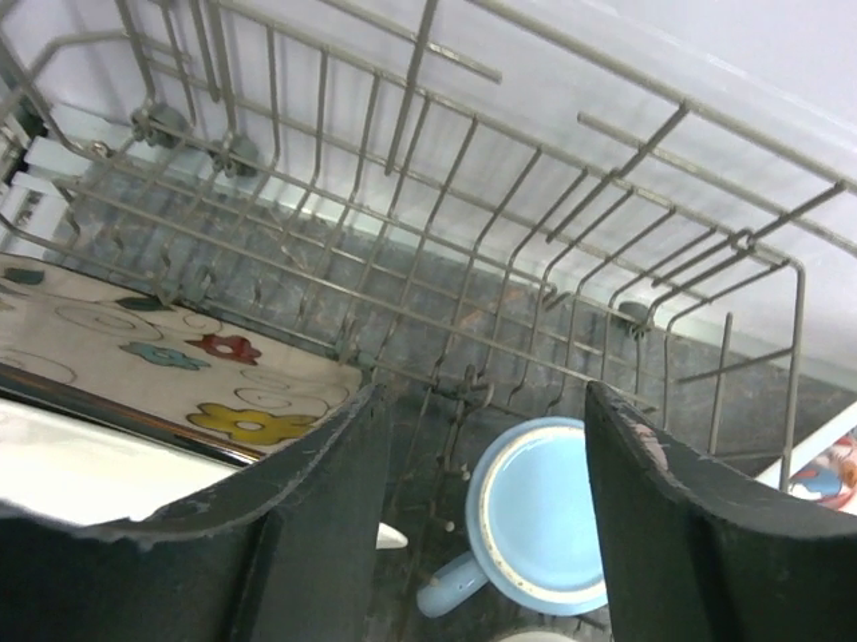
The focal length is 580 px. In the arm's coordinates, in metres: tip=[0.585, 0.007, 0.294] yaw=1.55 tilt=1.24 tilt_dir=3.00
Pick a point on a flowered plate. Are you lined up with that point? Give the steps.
Flowered plate: pixel (119, 355)
Where the gripper would land if it went straight down: (359, 474)
Gap right in the picture ~ -0.118 m
Gap up in the picture ~ 0.038 m
Picture right, in the arm's axes = (cos(yaw), sin(yaw)) = (cos(1.55), sin(1.55)) = (0.021, 1.000)
Picture up, in the arm's axes = (-sin(yaw), cos(yaw)) = (-1.000, 0.021)
Move = gap right * picture right + gap up * picture up = -0.118 * (0.021, 1.000) + 0.038 * (-1.000, 0.021) = (-0.040, -0.117) m
New position = tip + move = (0.585, 0.007) + (-0.040, -0.117) = (0.545, -0.110) m
Distance to move = sqrt((-0.040)**2 + (-0.117)**2) = 0.124 m
Lined up (within 0.02 m)? 0.124 >= 0.02, so no
